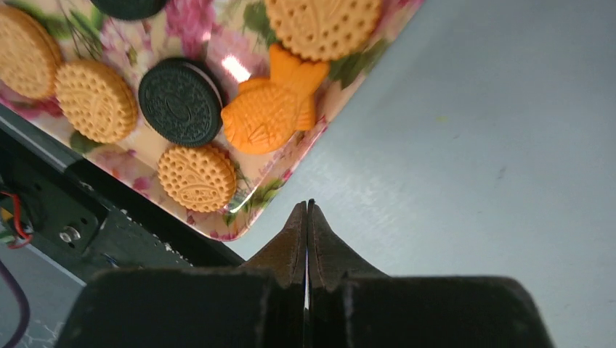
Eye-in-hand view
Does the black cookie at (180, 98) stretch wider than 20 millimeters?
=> yes
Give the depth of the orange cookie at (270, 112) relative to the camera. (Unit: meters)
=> 0.158
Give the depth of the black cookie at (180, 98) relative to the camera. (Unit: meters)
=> 0.169
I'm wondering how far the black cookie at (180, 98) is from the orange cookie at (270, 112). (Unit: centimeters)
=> 5.2
